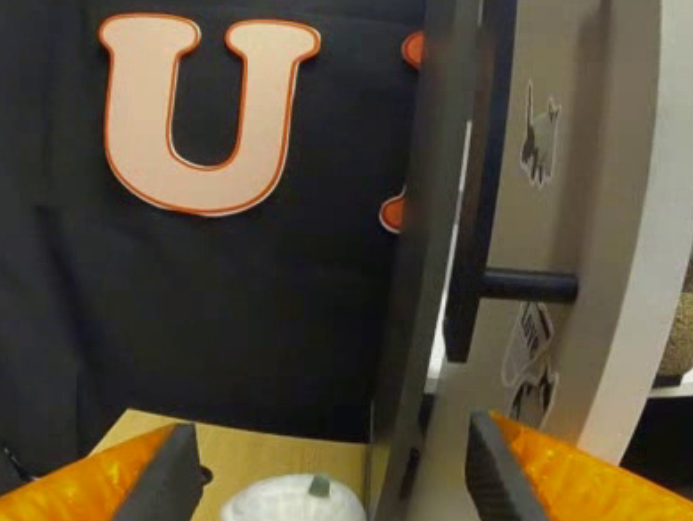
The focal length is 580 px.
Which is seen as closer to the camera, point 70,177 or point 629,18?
point 629,18

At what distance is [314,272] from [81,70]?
0.501m

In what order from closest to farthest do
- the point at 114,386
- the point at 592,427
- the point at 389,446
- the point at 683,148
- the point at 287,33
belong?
the point at 683,148, the point at 592,427, the point at 389,446, the point at 287,33, the point at 114,386

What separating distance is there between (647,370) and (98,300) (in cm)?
86.7

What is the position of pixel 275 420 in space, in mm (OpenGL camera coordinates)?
(-117, -310, -930)

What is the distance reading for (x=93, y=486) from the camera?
0.112 m

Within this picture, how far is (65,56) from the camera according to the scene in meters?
0.747

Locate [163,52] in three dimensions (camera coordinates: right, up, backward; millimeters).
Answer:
(-268, 334, -742)

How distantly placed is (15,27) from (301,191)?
1.820 ft

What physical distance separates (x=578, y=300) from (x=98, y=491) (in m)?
0.137

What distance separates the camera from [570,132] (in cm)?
17.2

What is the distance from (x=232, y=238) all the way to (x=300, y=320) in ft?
0.580

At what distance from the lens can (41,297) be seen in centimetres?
84.3

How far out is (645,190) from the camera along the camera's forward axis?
116 millimetres

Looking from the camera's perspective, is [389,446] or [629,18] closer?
[629,18]

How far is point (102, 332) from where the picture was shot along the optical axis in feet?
2.867

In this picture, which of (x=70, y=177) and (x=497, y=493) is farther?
(x=70, y=177)

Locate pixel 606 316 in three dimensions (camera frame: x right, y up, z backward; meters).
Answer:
(0.065, -0.018, -0.133)

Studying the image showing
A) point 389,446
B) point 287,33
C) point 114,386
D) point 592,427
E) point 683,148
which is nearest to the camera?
point 683,148

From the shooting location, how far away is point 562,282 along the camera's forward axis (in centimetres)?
15.7

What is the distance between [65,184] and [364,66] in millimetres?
505

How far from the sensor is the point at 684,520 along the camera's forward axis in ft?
0.290

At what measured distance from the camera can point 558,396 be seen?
0.520ft
